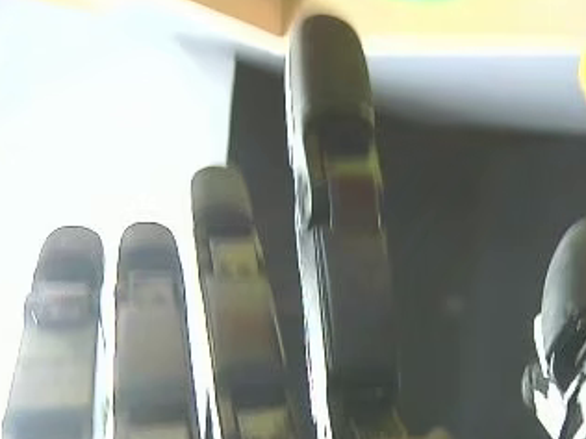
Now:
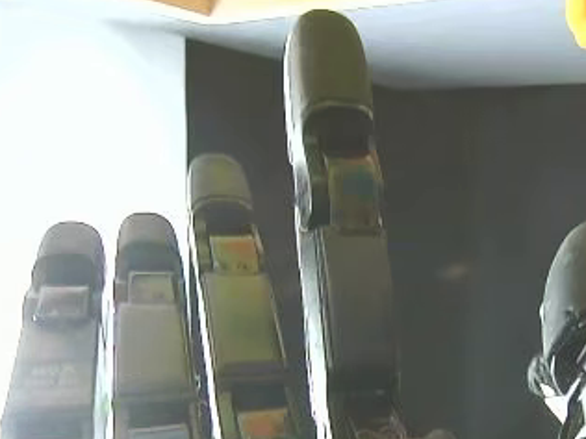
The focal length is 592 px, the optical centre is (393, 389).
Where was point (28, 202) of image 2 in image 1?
[82, 190]
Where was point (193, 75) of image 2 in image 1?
[240, 93]
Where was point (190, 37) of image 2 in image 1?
[241, 61]
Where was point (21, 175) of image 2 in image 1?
[79, 165]
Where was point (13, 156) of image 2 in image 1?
[75, 148]
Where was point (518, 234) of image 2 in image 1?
[519, 269]
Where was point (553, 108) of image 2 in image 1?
[560, 156]
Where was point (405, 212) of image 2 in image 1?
[415, 239]
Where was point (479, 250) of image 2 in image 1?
[482, 281]
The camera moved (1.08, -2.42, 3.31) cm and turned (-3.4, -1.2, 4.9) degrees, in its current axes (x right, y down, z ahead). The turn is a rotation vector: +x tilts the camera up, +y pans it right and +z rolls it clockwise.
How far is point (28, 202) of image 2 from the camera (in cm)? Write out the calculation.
In image 1: (82, 190)
Lens distortion: too large to triangulate
Depth by eye ≈ 35.5 cm
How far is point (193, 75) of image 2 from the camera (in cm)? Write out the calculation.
In image 1: (240, 93)
Lens distortion: too large to triangulate
Depth by eye ≈ 41.6 cm
